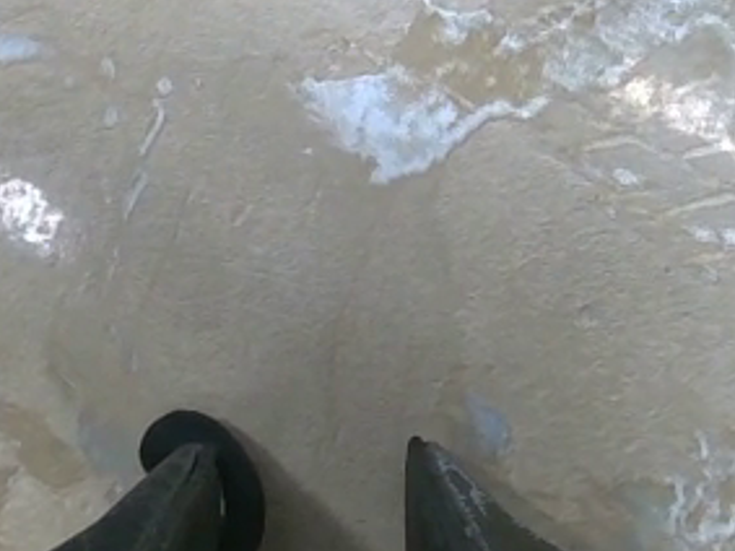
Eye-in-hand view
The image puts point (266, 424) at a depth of 15.7 centimeters.
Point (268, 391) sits 15.6 centimeters from the camera.
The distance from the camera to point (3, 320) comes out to 16.5 centimeters.
